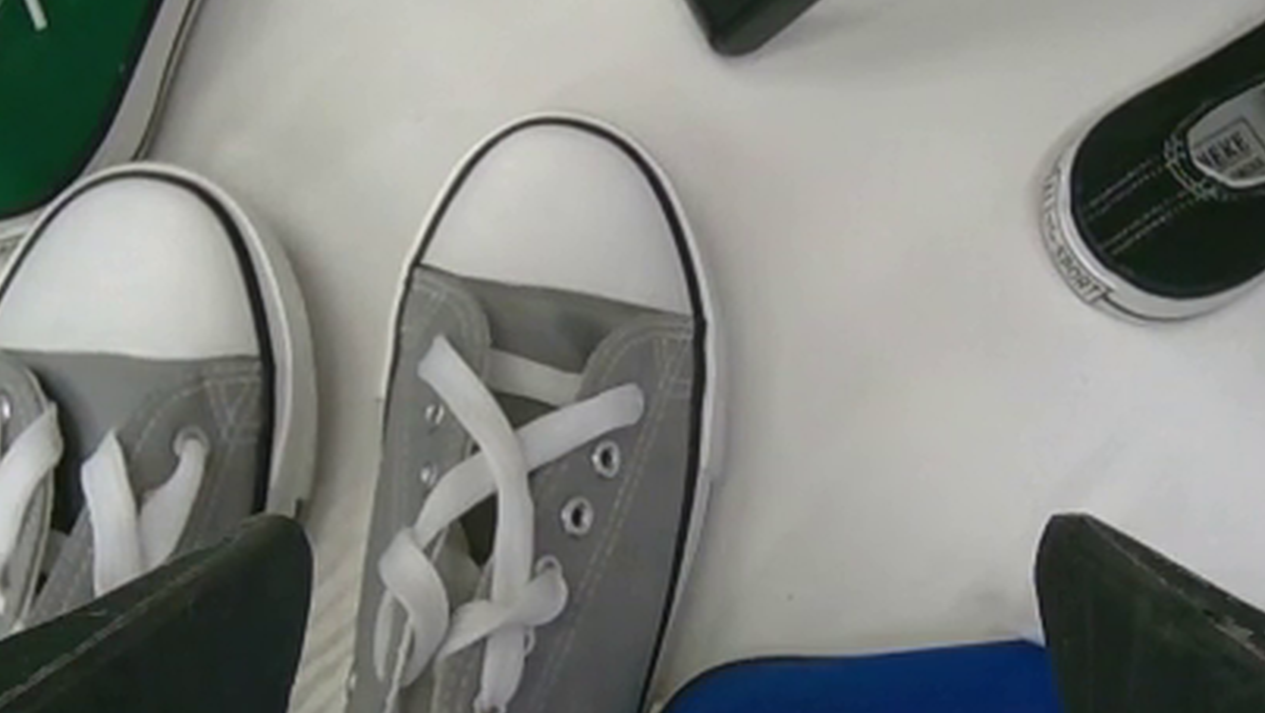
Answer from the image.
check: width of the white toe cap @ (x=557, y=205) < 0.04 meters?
No
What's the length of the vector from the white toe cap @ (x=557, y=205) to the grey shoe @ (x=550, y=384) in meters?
0.050
